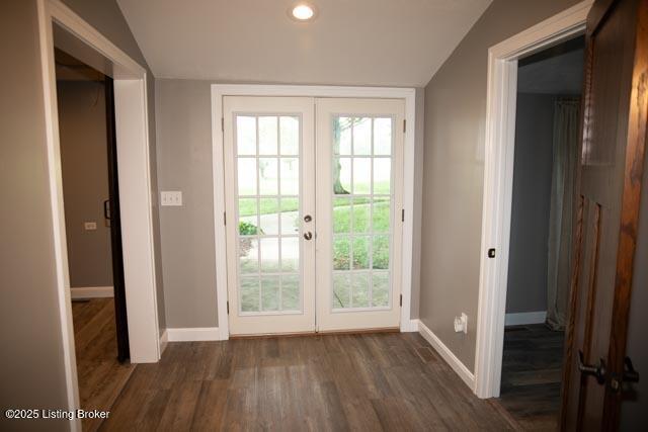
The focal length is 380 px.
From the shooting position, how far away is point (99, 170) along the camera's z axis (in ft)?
13.8

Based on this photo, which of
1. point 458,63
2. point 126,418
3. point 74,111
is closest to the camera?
point 126,418

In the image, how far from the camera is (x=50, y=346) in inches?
62.4

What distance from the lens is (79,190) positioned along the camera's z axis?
13.9 feet

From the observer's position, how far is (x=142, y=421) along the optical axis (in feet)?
7.28

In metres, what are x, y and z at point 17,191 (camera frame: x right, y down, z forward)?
(-1.17, -0.09, 1.46)

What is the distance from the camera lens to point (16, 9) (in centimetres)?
141

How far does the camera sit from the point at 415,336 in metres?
3.38

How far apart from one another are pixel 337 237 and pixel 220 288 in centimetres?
108

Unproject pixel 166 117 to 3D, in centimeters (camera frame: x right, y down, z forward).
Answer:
(-124, -77, 301)

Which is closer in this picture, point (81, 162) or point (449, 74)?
point (449, 74)

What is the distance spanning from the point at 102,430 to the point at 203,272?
130 centimetres

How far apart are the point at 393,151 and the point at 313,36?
1.16 metres

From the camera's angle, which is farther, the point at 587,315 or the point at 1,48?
the point at 1,48

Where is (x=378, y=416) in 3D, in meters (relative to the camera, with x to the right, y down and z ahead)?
(0.32, 1.19, 2.26)

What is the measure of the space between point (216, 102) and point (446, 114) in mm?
1790

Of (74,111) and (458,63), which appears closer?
(458,63)

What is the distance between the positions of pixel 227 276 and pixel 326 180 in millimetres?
1165

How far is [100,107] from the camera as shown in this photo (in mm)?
4184

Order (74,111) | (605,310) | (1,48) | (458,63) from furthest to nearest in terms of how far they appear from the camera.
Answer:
(74,111)
(458,63)
(1,48)
(605,310)

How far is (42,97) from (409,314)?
9.96 feet

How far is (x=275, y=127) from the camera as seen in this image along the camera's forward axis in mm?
3133

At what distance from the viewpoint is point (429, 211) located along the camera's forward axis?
10.6 feet
